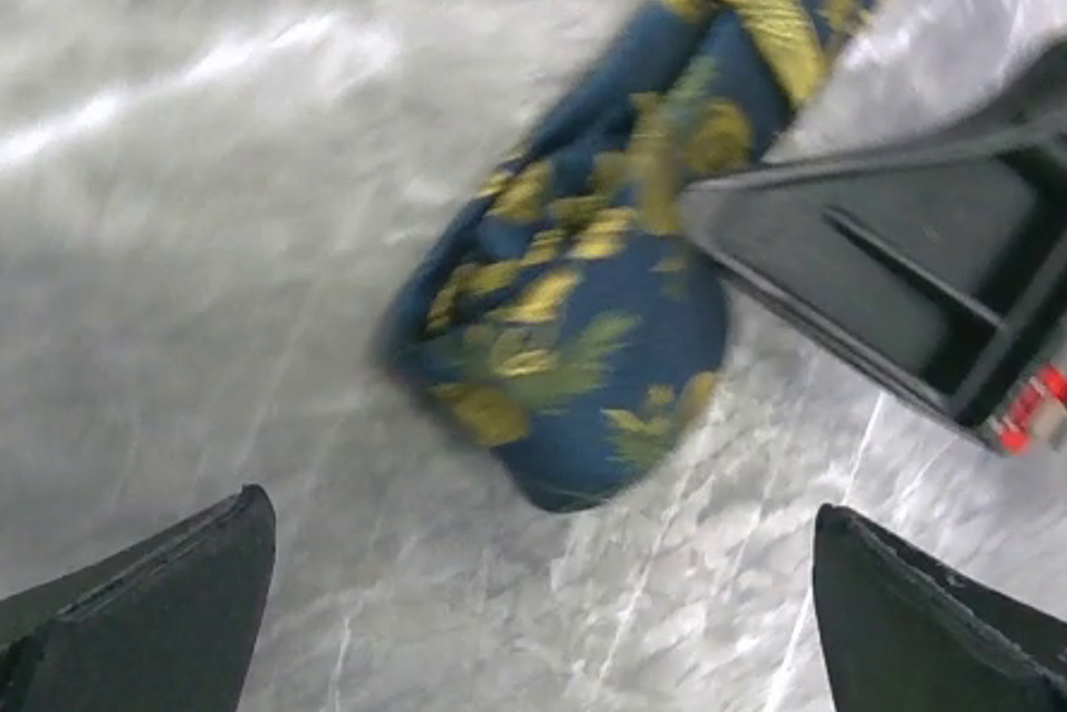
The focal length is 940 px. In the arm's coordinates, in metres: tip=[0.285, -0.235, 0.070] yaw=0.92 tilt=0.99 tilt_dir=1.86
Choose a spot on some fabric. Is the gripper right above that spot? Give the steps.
Fabric: pixel (562, 320)
Where the gripper would land: (363, 465)
Gap right in the picture ≈ 0.013 m
Gap up in the picture ≈ 0.031 m
Picture right, in the arm's axes = (cos(yaw), sin(yaw)) = (cos(0.92), sin(0.92)) = (0.606, 0.796)
Picture up, in the arm's axes = (-sin(yaw), cos(yaw)) = (-0.796, 0.606)
Move = gap right × picture right + gap up × picture up = 0.013 × (0.606, 0.796) + 0.031 × (-0.796, 0.606) = (-0.017, 0.029) m
New position = tip + move = (0.285, -0.235) + (-0.017, 0.029) = (0.268, -0.206) m
Distance to move = √((-0.017)² + 0.029²) = 0.034 m
Lined up (within 0.02 m)? 0.034 ≥ 0.02, so no
